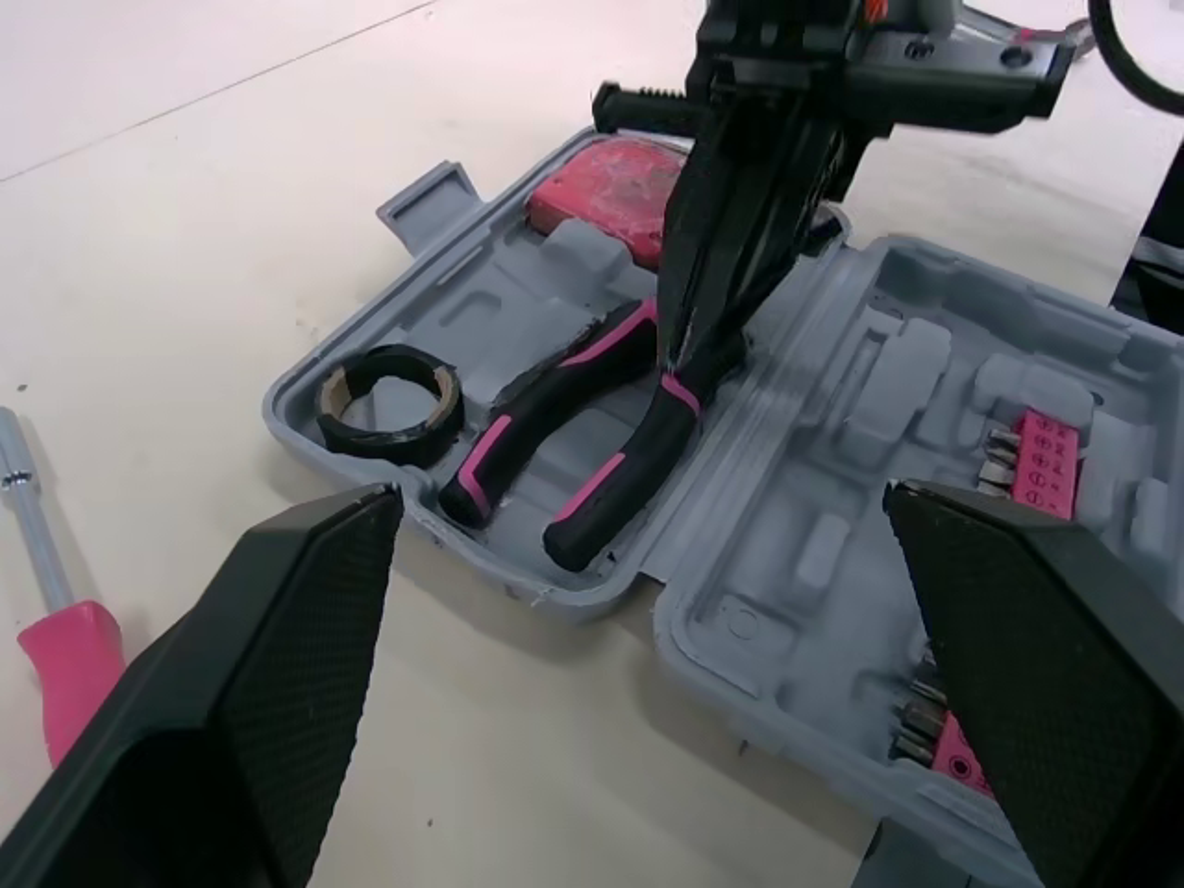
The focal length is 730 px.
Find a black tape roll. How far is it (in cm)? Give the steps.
Location: (380, 431)
Opposite edges: (318, 397), (464, 410)
Apparent size = √((464 − 318)² + (410 − 397)²) = 147 px
True size ≈ 4.3 cm
Distance = focal length × true size ÷ apparent size = 730 × 4.3 ÷ 147 = 21.4 cm
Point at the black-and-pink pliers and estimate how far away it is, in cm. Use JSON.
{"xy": [620, 489], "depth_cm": 18.7}
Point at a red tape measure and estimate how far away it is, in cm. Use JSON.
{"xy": [611, 185], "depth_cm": 28.7}
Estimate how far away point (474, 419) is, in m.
0.220
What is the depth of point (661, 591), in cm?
18.9
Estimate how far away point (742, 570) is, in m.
0.183
